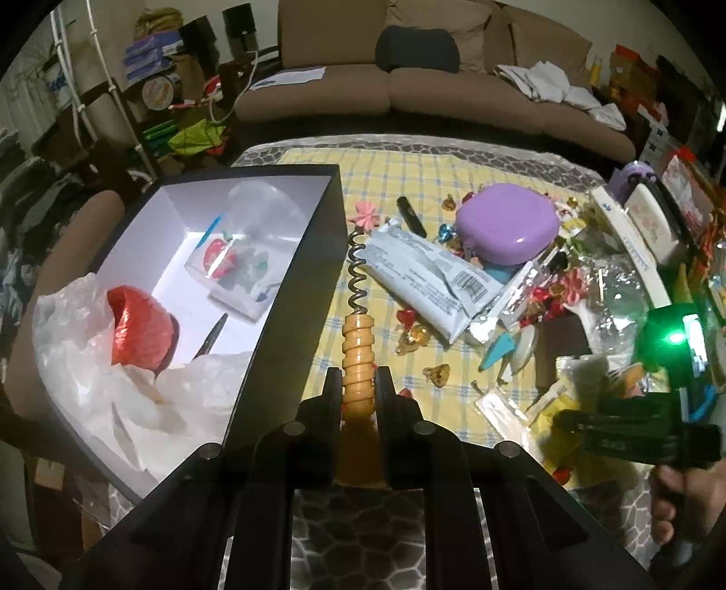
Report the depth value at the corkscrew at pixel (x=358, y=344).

Around 12.3 cm

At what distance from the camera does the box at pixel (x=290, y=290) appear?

Around 19.2 cm

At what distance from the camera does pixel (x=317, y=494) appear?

Around 20.5 cm

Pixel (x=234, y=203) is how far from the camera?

Around 27.3 cm

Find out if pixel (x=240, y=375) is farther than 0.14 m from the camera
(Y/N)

Y

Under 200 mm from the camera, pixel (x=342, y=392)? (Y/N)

Y

